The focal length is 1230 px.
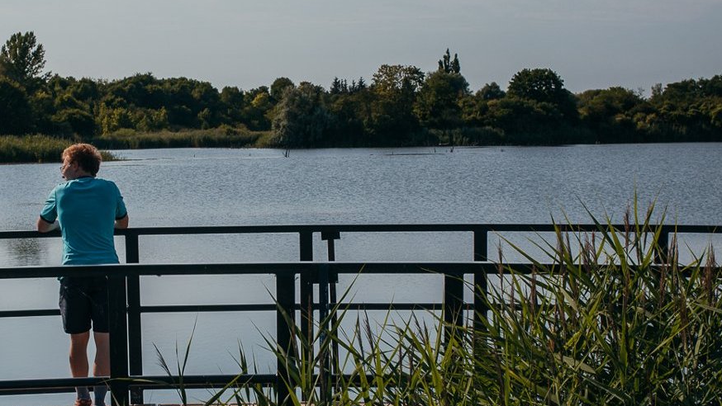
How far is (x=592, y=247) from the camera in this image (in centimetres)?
406

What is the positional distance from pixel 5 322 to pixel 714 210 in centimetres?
2089

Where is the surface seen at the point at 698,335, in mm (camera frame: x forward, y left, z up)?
(3553, -951, -377)

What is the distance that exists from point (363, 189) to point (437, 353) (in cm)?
3783

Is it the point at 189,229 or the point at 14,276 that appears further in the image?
the point at 189,229

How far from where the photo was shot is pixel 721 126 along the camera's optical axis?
79143 millimetres

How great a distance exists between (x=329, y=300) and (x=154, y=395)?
138 inches

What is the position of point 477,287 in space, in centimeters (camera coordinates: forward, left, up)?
(435, -41, -30)

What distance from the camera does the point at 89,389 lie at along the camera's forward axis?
6437 mm

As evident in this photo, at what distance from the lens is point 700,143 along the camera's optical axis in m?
79.2

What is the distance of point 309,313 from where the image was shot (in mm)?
3992

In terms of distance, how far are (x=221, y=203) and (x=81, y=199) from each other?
30425 mm

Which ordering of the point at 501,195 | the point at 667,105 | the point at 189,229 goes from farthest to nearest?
1. the point at 667,105
2. the point at 501,195
3. the point at 189,229

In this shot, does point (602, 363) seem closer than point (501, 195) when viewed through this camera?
Yes

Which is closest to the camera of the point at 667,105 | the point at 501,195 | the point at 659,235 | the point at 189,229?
the point at 659,235

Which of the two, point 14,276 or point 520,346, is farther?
point 14,276

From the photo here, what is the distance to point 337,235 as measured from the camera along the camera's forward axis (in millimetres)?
7216

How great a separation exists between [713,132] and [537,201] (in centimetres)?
4759

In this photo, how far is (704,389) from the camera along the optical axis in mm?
3628

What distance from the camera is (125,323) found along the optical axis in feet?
14.9

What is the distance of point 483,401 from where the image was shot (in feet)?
12.0

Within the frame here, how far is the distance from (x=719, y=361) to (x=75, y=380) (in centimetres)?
232

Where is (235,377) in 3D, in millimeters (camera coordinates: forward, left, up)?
(4180, 431, -598)
